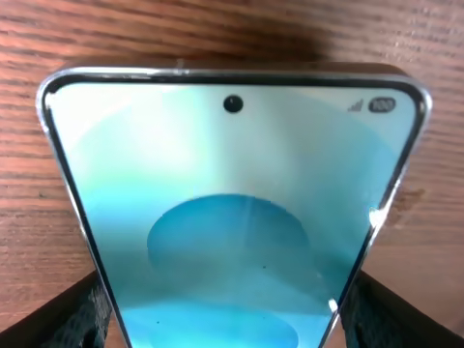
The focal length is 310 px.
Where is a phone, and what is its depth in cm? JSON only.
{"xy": [231, 162], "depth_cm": 6.0}
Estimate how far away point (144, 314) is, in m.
0.087
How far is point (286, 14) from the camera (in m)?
0.061
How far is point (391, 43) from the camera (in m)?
0.068
